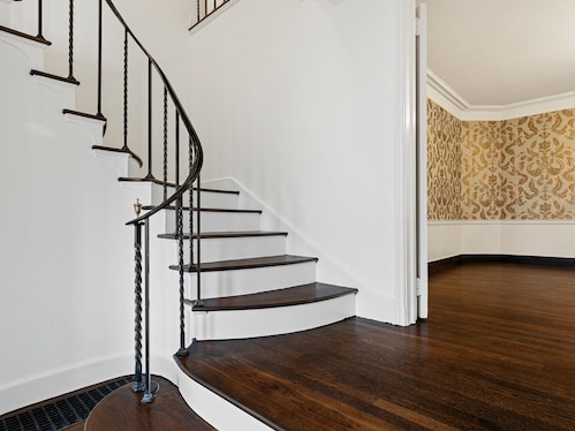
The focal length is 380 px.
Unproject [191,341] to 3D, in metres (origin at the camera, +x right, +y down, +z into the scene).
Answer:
(-0.51, 0.67, 2.01)

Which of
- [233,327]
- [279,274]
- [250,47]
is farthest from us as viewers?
[250,47]

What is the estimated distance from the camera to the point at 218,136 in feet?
12.5

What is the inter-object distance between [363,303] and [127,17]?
11.4 ft

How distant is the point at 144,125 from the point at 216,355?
2824 mm

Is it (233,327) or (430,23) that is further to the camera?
(430,23)

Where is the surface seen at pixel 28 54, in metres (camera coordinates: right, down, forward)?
(-1.44, -0.89, 2.08)

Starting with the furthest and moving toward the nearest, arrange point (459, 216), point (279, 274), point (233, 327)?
point (459, 216)
point (279, 274)
point (233, 327)

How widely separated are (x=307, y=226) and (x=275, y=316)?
2.98ft

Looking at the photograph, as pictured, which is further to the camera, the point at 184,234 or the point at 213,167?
the point at 213,167

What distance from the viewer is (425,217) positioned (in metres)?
2.53

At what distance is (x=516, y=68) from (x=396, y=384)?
4363mm

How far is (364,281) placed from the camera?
2.51m

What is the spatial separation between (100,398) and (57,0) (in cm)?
323

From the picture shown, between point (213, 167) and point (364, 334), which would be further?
point (213, 167)

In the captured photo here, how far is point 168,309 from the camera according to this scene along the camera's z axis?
2142 millimetres

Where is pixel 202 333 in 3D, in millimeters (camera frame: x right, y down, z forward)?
(-450, 621, 2005)

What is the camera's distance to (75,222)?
223 cm

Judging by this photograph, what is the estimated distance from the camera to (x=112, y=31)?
3.58 metres

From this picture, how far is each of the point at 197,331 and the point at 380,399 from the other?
39.6 inches

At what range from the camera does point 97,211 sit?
2.32 m

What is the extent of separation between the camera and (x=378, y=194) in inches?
96.1

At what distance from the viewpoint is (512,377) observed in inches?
63.7
